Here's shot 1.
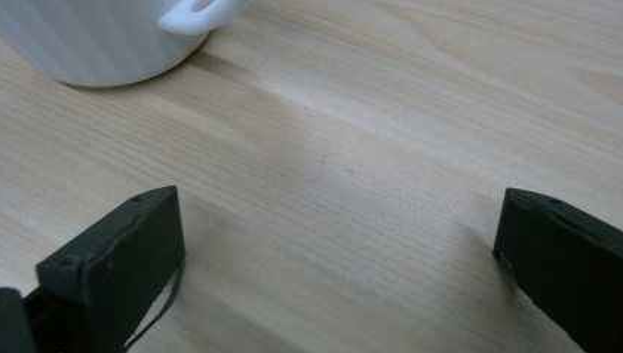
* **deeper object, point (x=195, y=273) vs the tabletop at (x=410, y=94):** The tabletop at (x=410, y=94)
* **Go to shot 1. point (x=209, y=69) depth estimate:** 5.3 inches
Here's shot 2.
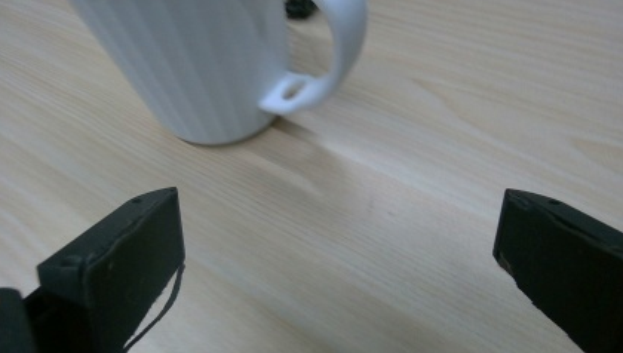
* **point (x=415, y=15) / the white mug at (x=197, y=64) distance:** 6.7 inches
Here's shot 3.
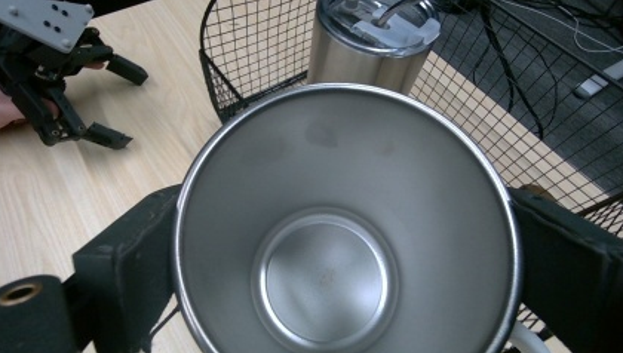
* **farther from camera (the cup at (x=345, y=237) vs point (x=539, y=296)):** The cup at (x=345, y=237)
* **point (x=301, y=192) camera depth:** 4.3 inches
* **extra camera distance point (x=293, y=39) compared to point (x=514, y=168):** 2.9 inches
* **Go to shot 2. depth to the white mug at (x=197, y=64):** 5.2 inches
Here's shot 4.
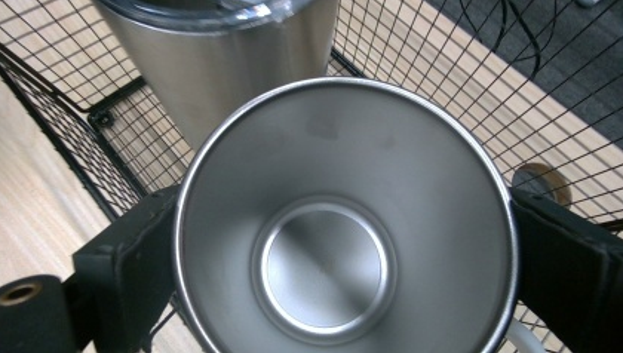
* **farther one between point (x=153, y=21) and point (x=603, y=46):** Point (x=603, y=46)
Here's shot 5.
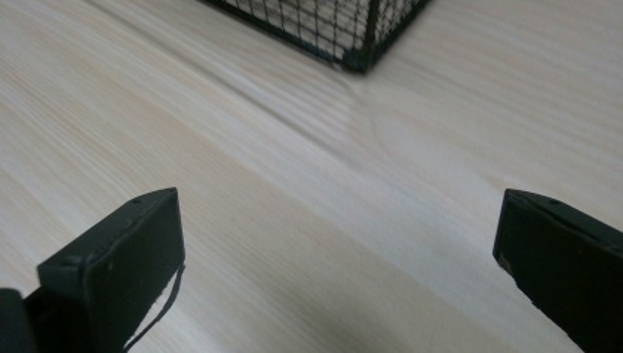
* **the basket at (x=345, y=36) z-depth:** 8.6 inches
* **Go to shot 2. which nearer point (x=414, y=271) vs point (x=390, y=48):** Point (x=414, y=271)
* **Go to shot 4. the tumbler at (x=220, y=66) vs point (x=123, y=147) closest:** The tumbler at (x=220, y=66)
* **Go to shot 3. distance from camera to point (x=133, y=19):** 18.0 inches
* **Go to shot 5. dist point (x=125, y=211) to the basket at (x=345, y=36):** 7.5 inches
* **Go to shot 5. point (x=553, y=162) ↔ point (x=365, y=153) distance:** 4.0 inches
